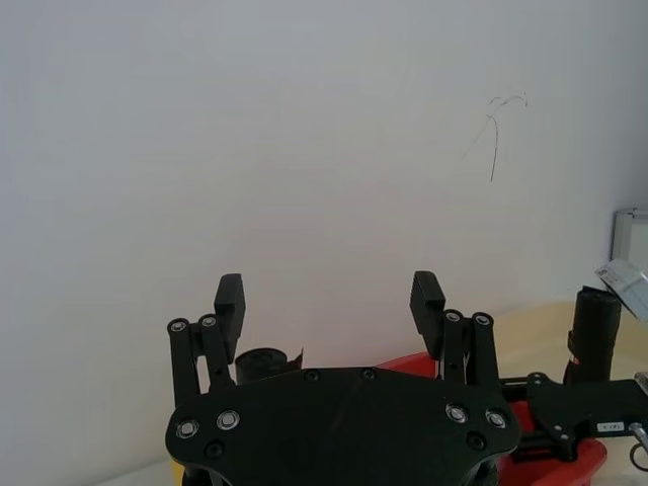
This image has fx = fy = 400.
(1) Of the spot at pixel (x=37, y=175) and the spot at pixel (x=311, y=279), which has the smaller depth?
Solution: Going with the spot at pixel (x=37, y=175).
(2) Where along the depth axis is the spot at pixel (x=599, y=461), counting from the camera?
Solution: Looks like 35.3 cm.
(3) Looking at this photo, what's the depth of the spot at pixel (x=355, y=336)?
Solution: Depth: 59.3 cm.
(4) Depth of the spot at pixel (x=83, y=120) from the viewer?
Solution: Estimated at 39.0 cm.
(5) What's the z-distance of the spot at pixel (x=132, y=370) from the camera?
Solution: The camera is 44.9 cm from the spot at pixel (x=132, y=370).
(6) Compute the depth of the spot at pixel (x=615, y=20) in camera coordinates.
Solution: 80.0 cm.
